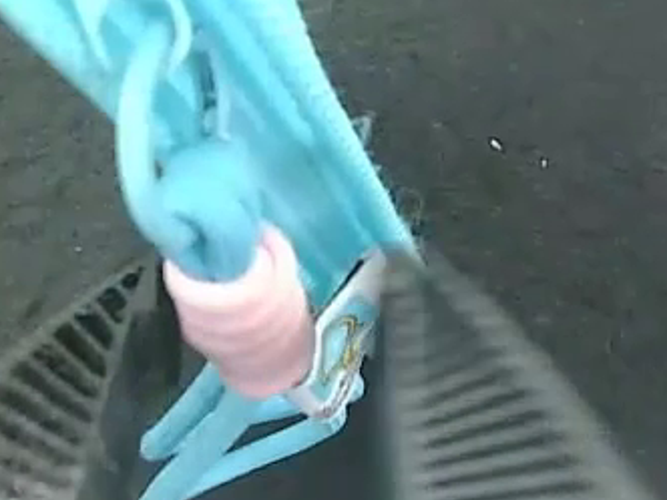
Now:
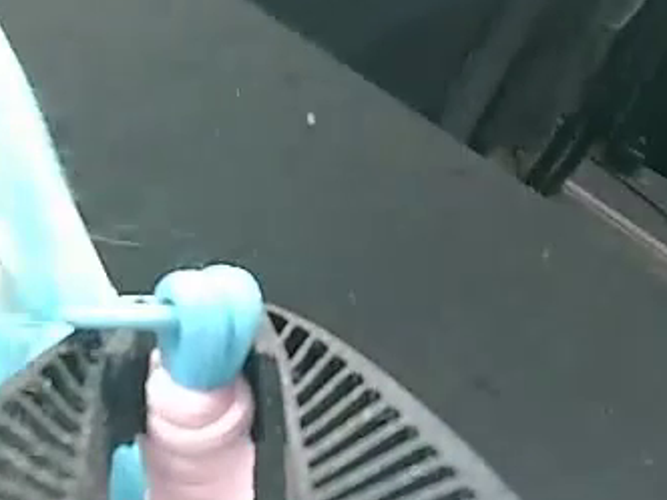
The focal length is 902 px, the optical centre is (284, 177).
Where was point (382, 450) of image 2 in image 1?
on the gripper
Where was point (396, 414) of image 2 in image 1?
on the gripper
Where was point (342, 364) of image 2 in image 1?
on the gripper
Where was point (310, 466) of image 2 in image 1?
on the gripper
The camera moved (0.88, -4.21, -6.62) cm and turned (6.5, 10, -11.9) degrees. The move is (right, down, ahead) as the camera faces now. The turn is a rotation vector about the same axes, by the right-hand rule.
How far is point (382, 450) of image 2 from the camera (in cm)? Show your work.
Same point in image 1: it moves with the camera, so can't triangulate
Depth by eye ~ 10.2 cm
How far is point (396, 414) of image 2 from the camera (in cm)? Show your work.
Same point in image 1: it moves with the camera, so can't triangulate
Depth by eye ~ 10.7 cm
